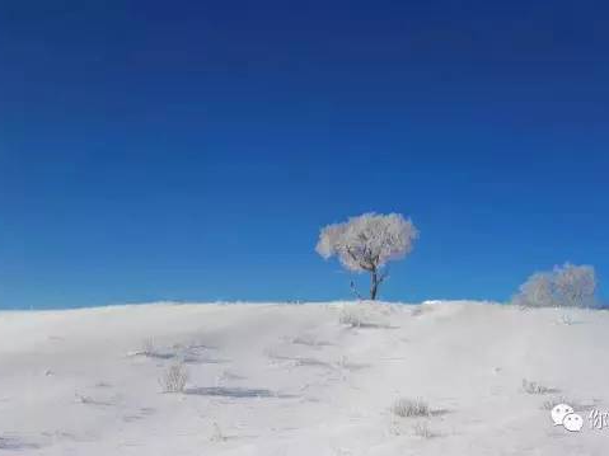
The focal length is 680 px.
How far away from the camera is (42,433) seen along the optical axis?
9617mm

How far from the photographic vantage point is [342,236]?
41848 millimetres

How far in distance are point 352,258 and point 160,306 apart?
20577 mm

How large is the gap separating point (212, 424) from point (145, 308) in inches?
489

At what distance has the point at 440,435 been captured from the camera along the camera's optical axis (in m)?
9.55

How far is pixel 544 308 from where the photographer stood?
71.8ft

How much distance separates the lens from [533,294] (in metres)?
42.8

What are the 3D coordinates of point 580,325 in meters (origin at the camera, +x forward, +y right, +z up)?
(18.56, 7.46, -2.65)

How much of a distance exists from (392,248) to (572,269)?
40.6ft

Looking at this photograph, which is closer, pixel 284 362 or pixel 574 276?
pixel 284 362

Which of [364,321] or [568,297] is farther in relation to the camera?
[568,297]

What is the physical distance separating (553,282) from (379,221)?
12172 millimetres

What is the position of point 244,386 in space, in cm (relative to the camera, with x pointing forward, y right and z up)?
(1319, -116, -309)

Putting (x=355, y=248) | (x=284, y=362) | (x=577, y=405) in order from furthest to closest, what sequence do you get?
1. (x=355, y=248)
2. (x=284, y=362)
3. (x=577, y=405)

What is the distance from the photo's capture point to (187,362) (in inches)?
580

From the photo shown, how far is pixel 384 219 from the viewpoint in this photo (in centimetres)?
4160

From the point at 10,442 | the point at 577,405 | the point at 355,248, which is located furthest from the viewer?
the point at 355,248

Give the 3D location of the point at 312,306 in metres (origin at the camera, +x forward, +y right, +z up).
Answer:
(21.79, 0.24, -2.53)

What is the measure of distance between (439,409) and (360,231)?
30.3 m

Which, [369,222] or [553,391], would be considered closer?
[553,391]

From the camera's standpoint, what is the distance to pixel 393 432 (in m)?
9.72

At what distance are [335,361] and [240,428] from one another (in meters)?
5.41

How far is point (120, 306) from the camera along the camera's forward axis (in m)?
22.9
